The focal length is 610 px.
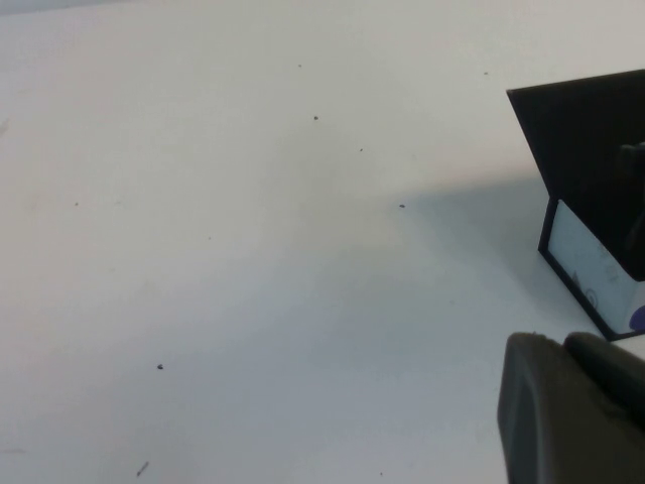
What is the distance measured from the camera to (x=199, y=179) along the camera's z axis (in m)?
0.44

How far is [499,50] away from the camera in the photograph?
21.07 inches

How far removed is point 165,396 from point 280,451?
68mm

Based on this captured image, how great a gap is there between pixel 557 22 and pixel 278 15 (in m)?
0.28

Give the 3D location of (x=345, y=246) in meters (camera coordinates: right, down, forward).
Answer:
(0.016, -0.002, 0.371)

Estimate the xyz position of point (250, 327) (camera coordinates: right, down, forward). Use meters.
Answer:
(-0.037, 0.042, 0.332)

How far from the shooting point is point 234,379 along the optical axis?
307mm

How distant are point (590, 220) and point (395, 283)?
0.10m

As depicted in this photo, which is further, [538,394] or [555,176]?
[555,176]

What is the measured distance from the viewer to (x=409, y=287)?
0.34 m

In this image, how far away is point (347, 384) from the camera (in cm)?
29.7

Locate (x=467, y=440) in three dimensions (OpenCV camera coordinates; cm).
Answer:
(6.5, 8.3, 26.9)

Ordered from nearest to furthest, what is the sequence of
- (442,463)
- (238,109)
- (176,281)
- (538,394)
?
(538,394), (442,463), (176,281), (238,109)

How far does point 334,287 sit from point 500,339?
94 millimetres

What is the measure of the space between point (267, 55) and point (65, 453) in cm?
41.4

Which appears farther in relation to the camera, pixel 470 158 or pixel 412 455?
pixel 470 158

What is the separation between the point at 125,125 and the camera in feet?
1.69

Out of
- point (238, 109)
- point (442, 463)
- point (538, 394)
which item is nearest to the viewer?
point (538, 394)

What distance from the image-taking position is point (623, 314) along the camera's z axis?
28.6 cm

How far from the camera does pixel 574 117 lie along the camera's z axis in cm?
30.0

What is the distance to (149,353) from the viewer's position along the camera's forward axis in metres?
0.33

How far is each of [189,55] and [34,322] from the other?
0.34m
